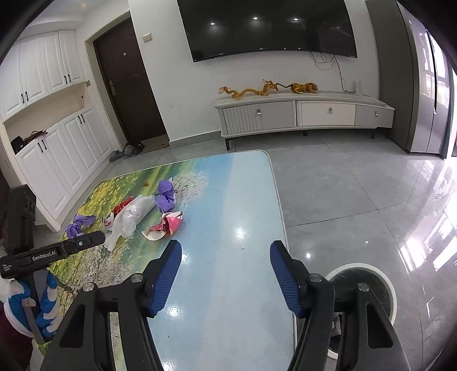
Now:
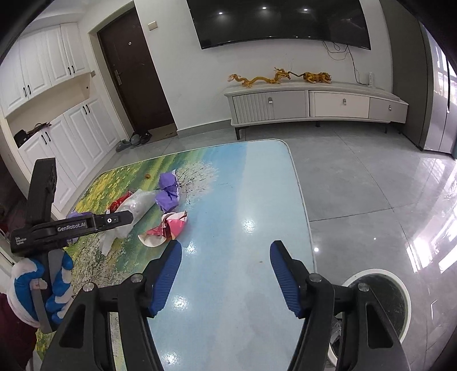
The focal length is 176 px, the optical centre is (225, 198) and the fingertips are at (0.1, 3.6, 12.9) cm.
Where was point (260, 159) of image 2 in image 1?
[245, 169]
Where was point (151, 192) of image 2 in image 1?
[150, 197]
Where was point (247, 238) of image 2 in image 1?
[236, 239]
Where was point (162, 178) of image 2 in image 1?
[160, 184]
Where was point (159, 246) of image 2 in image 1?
[160, 239]
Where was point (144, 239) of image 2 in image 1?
[147, 234]
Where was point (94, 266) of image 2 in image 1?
[99, 262]
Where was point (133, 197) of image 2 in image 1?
[133, 202]
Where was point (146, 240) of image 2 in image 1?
[149, 235]
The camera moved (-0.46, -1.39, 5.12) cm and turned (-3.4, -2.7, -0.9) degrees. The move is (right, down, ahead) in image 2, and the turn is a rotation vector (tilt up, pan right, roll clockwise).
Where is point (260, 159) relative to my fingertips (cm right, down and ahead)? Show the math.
Same point in image 1: (245, 169)
Lens distortion: small
Without the rotation = (245, 169) rotated by (3.4, 2.7, 0.9) degrees = (254, 158)
Shift in x = 254 - 260 = -6 px, too small to triangulate
Depth: about 31.0 cm
Right of the camera: about 6.3 cm
Down from the camera: about -7.1 cm
From the fingertips = (right, down, depth) - fingertips = (6.3, -7.1, 31.0) - (0.1, 3.6, 12.9) = (6.2, -10.7, 18.1) cm
If I closed now, would that point be between the fingertips? no
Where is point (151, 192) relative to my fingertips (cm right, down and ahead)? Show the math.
Same point in image 1: (150, 197)
Lens distortion: too large to triangulate
Depth: about 28.7 cm
Right of the camera: about -13.0 cm
Down from the camera: about -1.2 cm
From the fingertips = (right, down, depth) - fingertips = (-13.0, -1.2, 28.7) - (0.1, 3.6, 12.9) = (-13.1, -4.8, 15.8) cm
If I closed now, would that point be between the fingertips? no
